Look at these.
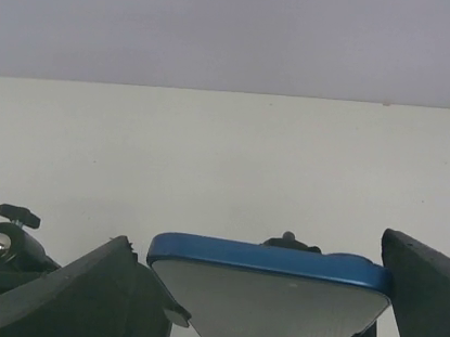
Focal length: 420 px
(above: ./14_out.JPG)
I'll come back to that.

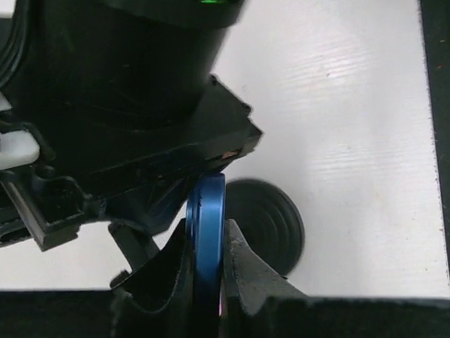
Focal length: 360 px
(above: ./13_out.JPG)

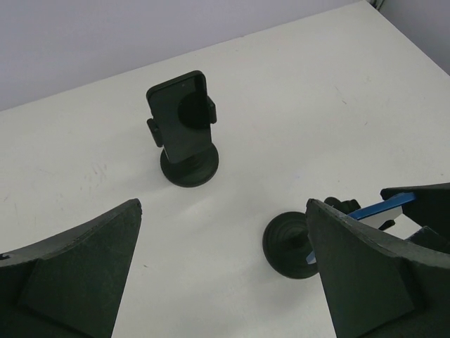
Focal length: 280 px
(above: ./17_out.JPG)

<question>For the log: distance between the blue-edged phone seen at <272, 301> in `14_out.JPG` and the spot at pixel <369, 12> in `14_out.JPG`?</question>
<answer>360 mm</answer>
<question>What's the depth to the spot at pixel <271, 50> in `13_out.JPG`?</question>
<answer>373 mm</answer>
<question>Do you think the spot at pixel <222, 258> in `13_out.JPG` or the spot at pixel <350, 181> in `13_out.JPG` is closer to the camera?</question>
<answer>the spot at pixel <222, 258> in `13_out.JPG`</answer>
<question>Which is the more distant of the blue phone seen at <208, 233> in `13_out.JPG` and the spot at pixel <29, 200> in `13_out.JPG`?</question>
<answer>the blue phone seen at <208, 233> in `13_out.JPG`</answer>
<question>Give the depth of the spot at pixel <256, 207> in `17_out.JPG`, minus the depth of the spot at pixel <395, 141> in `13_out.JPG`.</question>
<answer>167 mm</answer>
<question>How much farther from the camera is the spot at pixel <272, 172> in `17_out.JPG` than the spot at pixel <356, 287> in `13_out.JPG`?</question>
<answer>190 mm</answer>
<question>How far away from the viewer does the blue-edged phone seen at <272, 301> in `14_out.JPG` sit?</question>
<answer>131 mm</answer>
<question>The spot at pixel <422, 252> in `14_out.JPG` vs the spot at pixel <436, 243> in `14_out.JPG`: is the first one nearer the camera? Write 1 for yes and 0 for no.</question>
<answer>1</answer>
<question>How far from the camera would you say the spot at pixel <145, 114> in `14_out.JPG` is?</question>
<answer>504 mm</answer>
